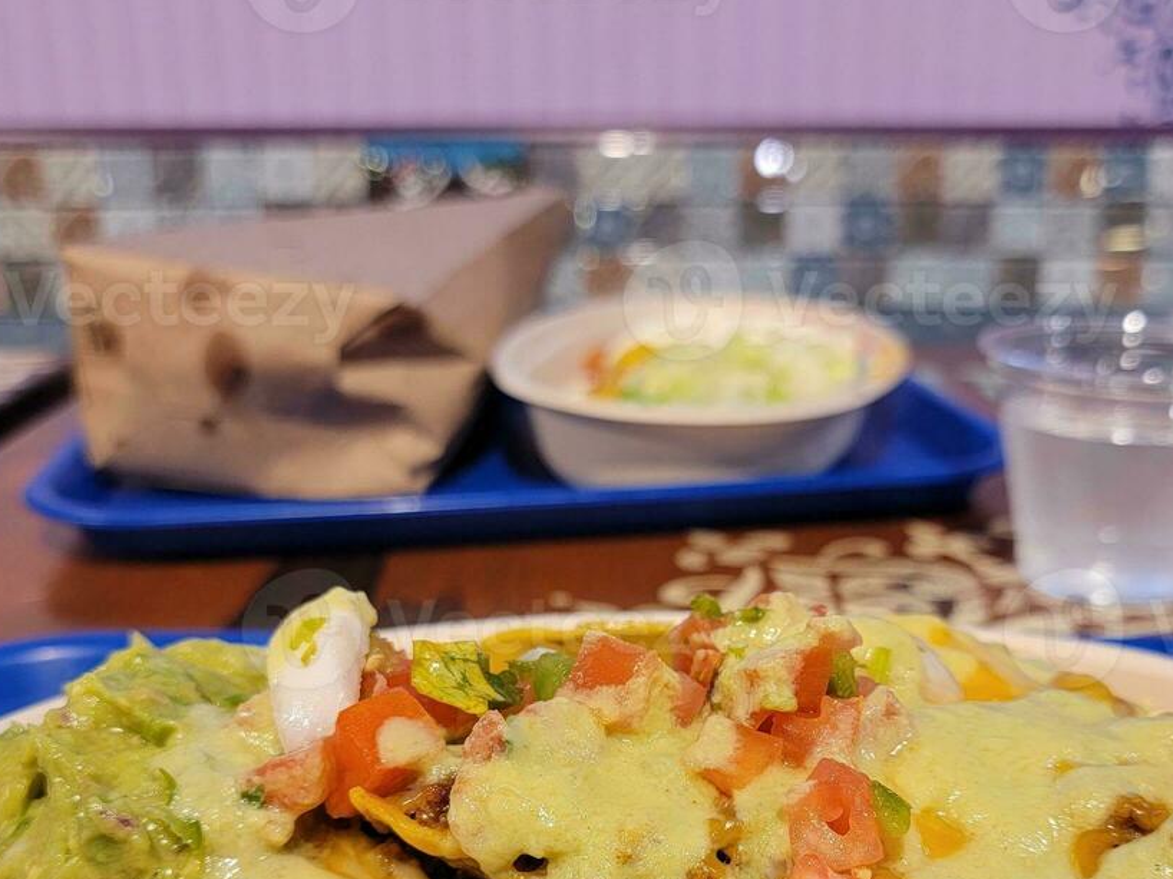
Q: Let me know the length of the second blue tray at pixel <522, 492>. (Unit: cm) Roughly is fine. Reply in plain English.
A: Approximately 30 centimetres.
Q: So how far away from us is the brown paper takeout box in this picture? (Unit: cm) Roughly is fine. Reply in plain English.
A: 51 centimetres from the camera.
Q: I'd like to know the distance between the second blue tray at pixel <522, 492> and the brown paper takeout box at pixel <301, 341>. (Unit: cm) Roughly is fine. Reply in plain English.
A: Close to 8 centimetres.
